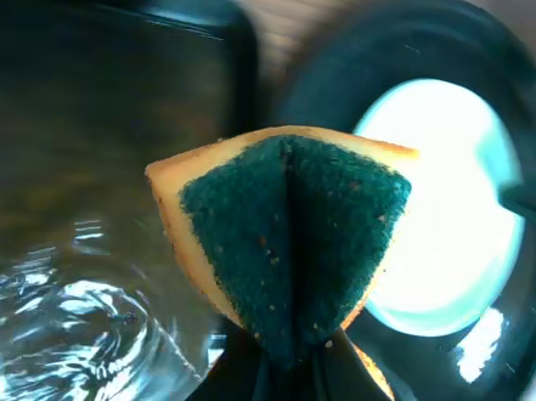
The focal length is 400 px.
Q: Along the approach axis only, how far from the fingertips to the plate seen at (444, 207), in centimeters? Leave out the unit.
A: 21.1
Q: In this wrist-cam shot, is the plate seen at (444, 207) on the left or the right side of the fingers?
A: right
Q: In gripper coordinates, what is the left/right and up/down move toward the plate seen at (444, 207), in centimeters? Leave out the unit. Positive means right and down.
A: 12.7, 8.8
